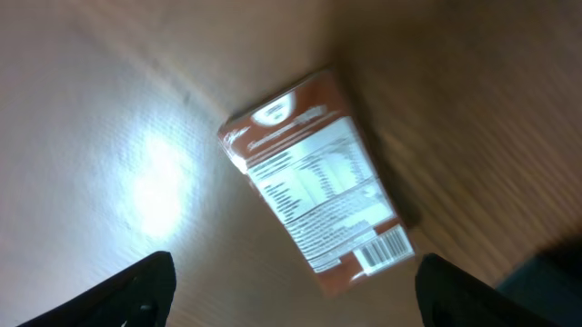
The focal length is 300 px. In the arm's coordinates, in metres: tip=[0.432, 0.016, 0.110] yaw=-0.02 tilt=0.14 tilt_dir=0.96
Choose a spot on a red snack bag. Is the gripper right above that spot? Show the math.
Red snack bag: pixel (294, 145)
Where the gripper would land: (280, 167)
Offset right in the picture ≈ 0.009 m
Offset up in the picture ≈ 0.014 m
Picture right, in the arm's axes = (cos(yaw), sin(yaw)) = (cos(-0.02), sin(-0.02)) = (1.000, -0.020)
Picture up, in the arm's axes = (-sin(yaw), cos(yaw)) = (0.020, 1.000)
Move = offset right * picture right + offset up * picture up = 0.009 * (1.000, -0.020) + 0.014 * (0.020, 1.000) = (0.009, 0.014) m
Goal = tip + move = (0.432, 0.016) + (0.009, 0.014) = (0.441, 0.030) m
Length of the move = sqrt(0.009^2 + 0.014^2) = 0.017 m
Lined up (within 0.02 m)? 0.017 < 0.02, so yes
